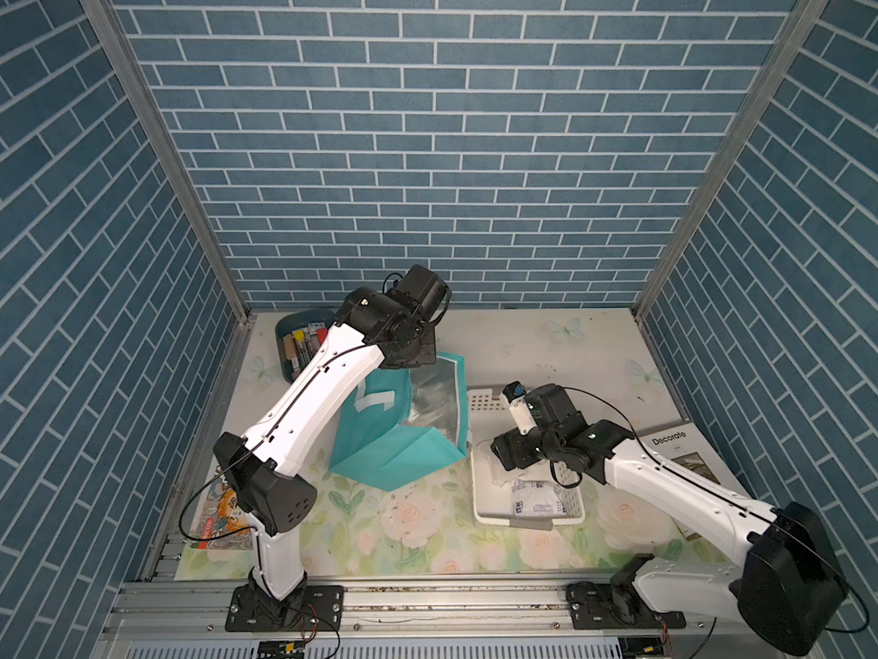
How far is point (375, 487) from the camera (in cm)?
87.5
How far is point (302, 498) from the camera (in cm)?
49.8
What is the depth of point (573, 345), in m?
1.181
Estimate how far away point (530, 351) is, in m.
1.156
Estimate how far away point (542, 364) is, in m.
1.114
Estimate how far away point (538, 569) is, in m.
0.803
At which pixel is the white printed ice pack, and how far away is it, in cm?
(530, 498), 85.5 cm
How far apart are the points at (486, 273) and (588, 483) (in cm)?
59.7
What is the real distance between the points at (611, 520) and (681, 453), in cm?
22.2
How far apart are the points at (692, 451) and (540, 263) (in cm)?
57.8
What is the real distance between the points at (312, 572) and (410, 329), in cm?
55.2
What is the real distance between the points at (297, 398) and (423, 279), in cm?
22.8
